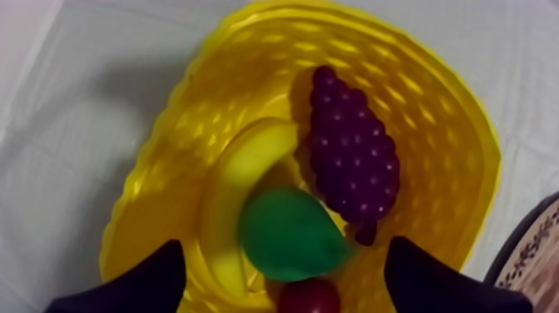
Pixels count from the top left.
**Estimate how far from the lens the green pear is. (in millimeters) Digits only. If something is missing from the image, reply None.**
202

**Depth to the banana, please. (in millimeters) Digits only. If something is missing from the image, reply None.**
232

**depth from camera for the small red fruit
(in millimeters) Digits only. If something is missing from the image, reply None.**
220

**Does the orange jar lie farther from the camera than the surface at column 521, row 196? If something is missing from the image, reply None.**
None

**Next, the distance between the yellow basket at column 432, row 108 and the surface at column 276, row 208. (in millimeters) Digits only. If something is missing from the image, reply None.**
125

